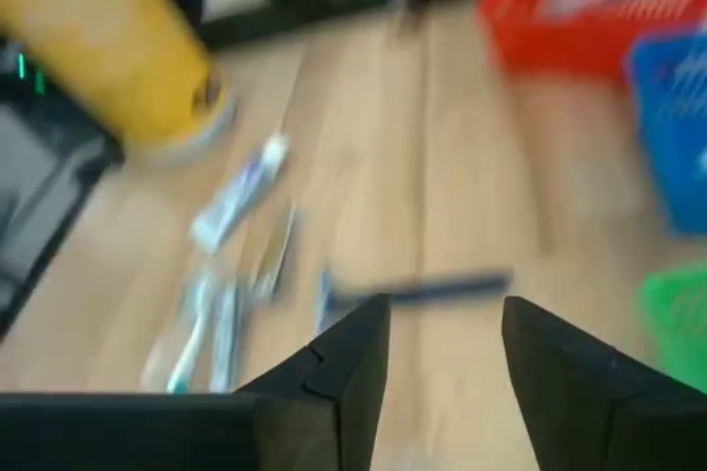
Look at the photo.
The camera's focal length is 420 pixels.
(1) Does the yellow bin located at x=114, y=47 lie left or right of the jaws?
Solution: Left.
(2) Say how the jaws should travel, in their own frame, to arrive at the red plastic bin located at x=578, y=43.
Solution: 10.3 cm to the right, 8.0 cm up, 22.8 cm forward.
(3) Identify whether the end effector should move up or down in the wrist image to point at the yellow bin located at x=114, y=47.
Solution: Up.
